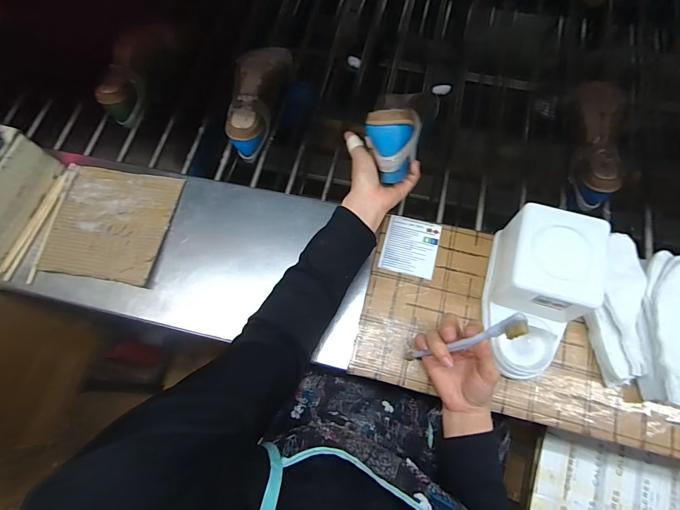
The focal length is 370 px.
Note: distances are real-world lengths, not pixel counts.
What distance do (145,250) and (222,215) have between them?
12.2cm

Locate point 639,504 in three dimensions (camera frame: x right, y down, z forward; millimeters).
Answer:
(519, 432, 614)

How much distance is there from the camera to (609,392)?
44.3 cm

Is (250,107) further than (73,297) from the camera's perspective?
Yes

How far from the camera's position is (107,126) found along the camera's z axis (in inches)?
27.81

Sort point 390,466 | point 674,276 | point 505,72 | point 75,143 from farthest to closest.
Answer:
1. point 505,72
2. point 75,143
3. point 674,276
4. point 390,466

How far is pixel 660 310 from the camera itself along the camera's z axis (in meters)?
0.436

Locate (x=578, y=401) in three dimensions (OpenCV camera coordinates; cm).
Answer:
(29.5, 18.1, 44.2)

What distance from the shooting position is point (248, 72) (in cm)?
66.4

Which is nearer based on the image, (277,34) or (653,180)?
(653,180)

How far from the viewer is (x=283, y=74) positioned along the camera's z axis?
0.671 meters

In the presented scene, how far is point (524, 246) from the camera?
40.7cm

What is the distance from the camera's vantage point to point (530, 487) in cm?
63.6

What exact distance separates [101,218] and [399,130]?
0.464 meters

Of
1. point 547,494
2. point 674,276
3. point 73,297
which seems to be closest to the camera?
point 674,276

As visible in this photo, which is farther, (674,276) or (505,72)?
(505,72)

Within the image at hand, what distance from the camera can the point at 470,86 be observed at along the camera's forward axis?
884mm

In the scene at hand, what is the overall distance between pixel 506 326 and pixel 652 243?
39.4 centimetres

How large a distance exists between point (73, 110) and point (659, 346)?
41.08 inches

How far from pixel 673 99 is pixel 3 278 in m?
1.305

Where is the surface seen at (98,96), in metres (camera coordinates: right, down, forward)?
(-0.431, -0.284, 0.674)

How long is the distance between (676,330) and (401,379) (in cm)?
33.1

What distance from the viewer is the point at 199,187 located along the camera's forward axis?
1.951 feet
